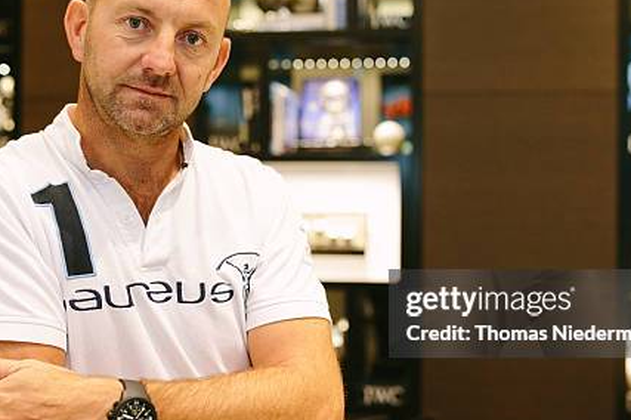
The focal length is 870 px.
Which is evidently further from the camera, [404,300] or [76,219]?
[404,300]

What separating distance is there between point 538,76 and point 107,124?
2180mm

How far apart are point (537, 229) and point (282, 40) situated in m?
1.19

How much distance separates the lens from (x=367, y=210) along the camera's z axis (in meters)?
3.42

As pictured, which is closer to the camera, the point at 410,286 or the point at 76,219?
the point at 76,219

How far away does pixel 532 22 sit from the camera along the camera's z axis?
3154 mm

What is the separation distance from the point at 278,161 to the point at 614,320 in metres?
1.37

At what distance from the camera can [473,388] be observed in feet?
10.4

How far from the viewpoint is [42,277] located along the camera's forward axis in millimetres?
1191

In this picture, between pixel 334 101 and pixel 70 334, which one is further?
pixel 334 101

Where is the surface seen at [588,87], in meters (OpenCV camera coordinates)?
(0.98, -0.44, 3.15)

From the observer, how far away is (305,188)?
11.3 ft

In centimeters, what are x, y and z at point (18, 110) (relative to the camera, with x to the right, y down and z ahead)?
(-118, -40, 346)

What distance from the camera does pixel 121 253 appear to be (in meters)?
1.28

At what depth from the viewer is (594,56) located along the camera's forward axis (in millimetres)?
3148

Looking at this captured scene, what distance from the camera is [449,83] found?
10.5 feet

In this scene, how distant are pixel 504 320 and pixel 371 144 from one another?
0.89 metres

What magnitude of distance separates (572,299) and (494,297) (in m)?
0.27

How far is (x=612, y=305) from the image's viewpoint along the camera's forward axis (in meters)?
3.13

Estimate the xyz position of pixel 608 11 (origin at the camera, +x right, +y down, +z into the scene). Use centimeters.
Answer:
(104, -71, 313)

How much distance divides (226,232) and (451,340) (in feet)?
6.80
